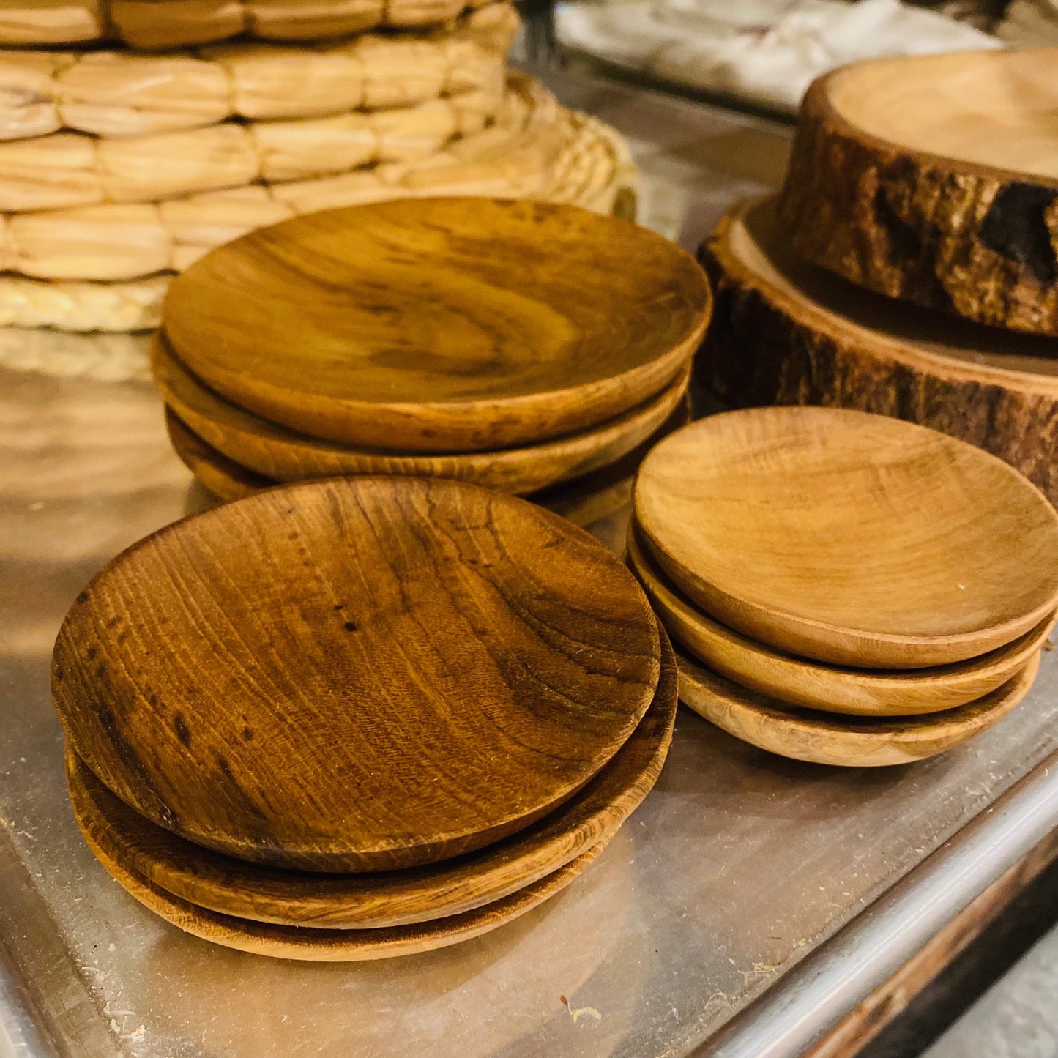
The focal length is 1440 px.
Measured point to point, the stack of wooden plate near 361,714 and the point at 774,737 are 11.2 centimetres apart.
Seen from the camera, the stack of wooden plate near 361,714 lies at a depth of 35.4 centimetres.
Relative to the camera, the point at 564,805 sits at a depth of 33.0 centimetres.
From the lens, the point at 1005,652 is about 38.2 centimetres away.
